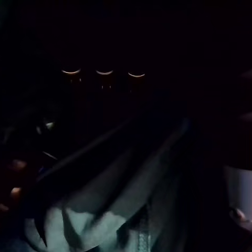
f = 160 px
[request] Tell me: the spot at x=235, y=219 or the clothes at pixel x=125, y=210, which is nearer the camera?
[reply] The spot at x=235, y=219 is nearer.
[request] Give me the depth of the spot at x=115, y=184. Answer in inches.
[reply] Maybe 3.5 in.
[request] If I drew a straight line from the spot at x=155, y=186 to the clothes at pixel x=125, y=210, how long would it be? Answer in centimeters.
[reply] Best guess: 2.0 cm.
